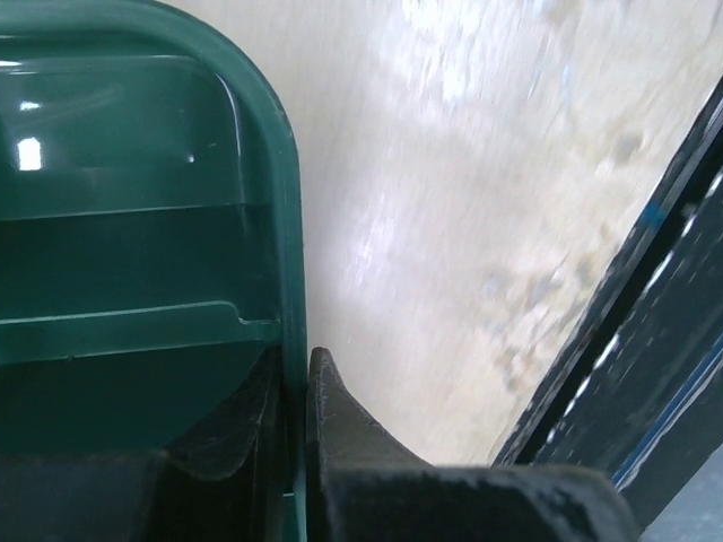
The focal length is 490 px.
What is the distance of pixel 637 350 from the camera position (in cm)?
25.5

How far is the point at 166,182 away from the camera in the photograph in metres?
0.17

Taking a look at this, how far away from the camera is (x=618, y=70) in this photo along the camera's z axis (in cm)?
18.8

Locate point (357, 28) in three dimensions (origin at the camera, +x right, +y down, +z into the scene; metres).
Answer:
(-0.002, -0.080, 0.160)

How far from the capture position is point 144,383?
0.19 meters

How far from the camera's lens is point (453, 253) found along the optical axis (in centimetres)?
20.8

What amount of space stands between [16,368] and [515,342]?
22.3 cm

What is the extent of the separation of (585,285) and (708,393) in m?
0.11

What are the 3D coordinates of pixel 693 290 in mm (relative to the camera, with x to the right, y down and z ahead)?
(158, 9, 243)

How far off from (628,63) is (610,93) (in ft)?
0.04

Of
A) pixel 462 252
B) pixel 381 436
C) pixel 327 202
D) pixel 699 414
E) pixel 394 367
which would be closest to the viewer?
pixel 381 436

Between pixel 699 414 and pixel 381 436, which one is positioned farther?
pixel 699 414

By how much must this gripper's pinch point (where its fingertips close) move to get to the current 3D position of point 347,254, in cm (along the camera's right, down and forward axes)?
(1.2, -3.2, 5.0)

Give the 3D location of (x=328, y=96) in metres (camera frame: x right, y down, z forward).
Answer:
(-0.012, -0.060, 0.168)

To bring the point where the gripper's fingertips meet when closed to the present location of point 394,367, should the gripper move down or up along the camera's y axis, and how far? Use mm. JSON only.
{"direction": "down", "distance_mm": 20}

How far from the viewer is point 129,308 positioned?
13.1 cm

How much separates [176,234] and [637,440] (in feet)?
0.90

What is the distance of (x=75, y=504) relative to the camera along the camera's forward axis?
0.03m

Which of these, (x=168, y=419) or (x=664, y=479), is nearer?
(x=168, y=419)

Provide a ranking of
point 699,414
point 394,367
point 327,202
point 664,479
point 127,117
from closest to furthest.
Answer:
1. point 127,117
2. point 327,202
3. point 394,367
4. point 699,414
5. point 664,479

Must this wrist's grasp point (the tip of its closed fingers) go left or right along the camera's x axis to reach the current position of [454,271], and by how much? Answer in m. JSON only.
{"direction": "right", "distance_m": 0.058}

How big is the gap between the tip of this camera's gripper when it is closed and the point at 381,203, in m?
0.07

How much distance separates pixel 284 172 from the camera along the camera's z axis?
95mm

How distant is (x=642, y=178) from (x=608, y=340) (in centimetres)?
8.3

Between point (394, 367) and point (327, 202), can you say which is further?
point (394, 367)

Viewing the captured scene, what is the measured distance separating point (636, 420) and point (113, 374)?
0.27m

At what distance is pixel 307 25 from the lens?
156 millimetres
